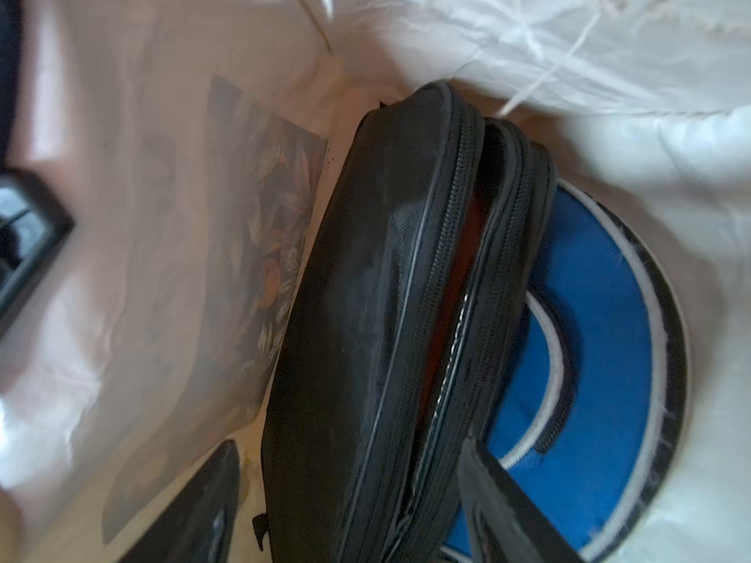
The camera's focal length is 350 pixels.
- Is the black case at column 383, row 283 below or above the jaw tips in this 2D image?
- above
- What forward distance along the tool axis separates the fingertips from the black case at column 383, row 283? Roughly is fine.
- about 7 cm
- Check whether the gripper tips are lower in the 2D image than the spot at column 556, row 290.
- yes
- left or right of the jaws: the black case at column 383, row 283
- right
